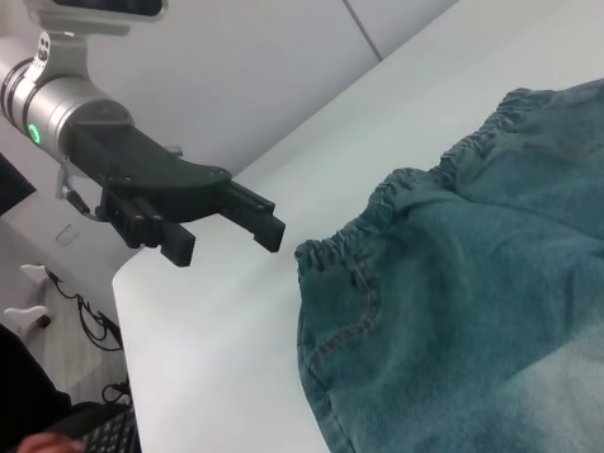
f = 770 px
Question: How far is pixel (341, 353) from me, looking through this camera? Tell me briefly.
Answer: The depth is 49.0 cm.

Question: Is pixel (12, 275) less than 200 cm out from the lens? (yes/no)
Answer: no

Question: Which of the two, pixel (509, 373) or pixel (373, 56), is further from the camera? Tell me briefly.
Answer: Pixel (373, 56).

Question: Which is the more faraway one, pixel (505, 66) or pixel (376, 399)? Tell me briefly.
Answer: That would be pixel (505, 66).

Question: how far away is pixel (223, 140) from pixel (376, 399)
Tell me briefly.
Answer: approx 52.9 cm

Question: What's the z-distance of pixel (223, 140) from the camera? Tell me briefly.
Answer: Its depth is about 90.6 cm.

